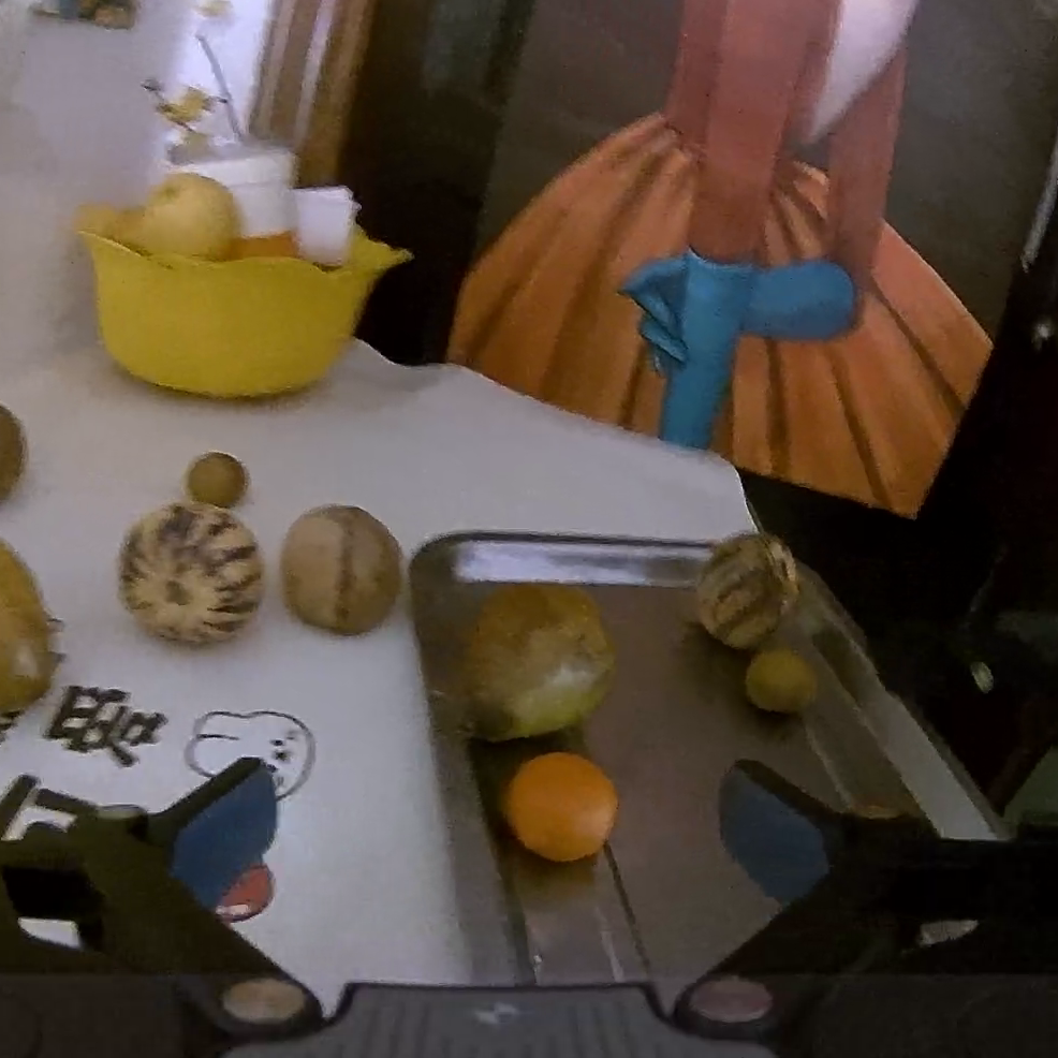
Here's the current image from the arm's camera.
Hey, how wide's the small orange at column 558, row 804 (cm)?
3.3 cm.
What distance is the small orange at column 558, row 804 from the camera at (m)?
0.226 m.
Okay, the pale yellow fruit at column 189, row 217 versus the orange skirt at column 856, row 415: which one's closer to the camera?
The pale yellow fruit.
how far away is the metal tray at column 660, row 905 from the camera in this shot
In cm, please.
22.5 cm.
